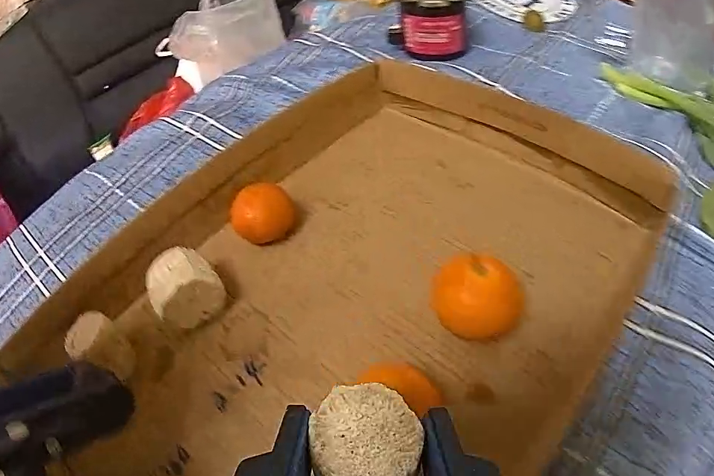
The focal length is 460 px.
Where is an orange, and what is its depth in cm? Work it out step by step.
Position in the image: (474, 291)
Opposite edges: (431, 289), (523, 304)
Apparent size = √((523 - 431)² + (304 - 289)²) = 93 px
Real size ≈ 3.7 cm
Distance from the camera = focal length × real size / apparent size = 460 × 3.7 / 93 = 18.3 cm
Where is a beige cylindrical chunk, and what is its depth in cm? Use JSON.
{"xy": [367, 439], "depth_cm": 10.6}
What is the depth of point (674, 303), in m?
0.185
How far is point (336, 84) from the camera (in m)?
0.263
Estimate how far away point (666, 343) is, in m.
0.175
